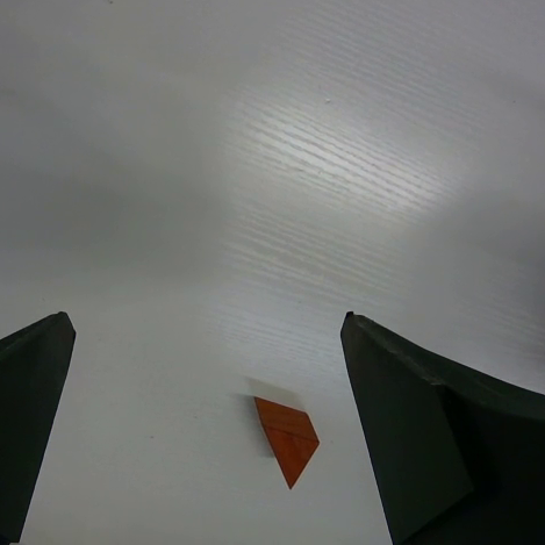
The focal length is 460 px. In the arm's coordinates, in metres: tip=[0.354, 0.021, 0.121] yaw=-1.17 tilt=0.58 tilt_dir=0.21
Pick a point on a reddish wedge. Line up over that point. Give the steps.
Reddish wedge: pixel (286, 437)
Where the gripper would land: (187, 240)
Offset right in the picture ≈ 0.057 m
Offset up in the picture ≈ -0.123 m
Picture right, in the arm's axes = (cos(yaw), sin(yaw)) = (cos(-1.17), sin(-1.17)) = (0.390, -0.921)
Picture up, in the arm's axes = (-sin(yaw), cos(yaw)) = (0.921, 0.390)
Move = offset right × picture right + offset up × picture up = 0.057 × (0.390, -0.921) + (-0.123) × (0.921, 0.390) = (-0.091, -0.100) m
New position = tip + move = (0.354, 0.021) + (-0.091, -0.100) = (0.263, -0.079) m
Distance to move = √((-0.091)² + (-0.100)²) = 0.135 m
Lined up before the move (within 0.02 m)? 0.135 ≥ 0.02, so no
